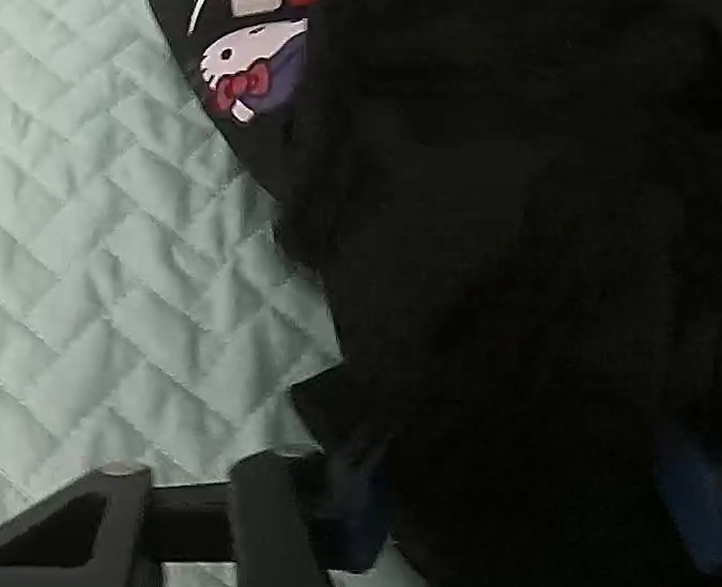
[request] Looking at this photo, is point (73,462) or point (190,110) farther from where the picture was taken?
[reply] point (190,110)
[request] From this vantage point, how far off is point (220,19)? I need it in cm. Roughly is fine.
[reply] 19 centimeters
[request] How much depth separates point (206,34) from point (181,93)? I need it in cm. Roughly is fine.
[reply] 3 centimeters
[request] Give me the depth of point (30,203). I need it in cm. Roughly is fine.
[reply] 20 centimeters
[request] How far does the camera sit from point (384,95)? I need it in cm. Roughly is fine.
[reply] 14 centimeters
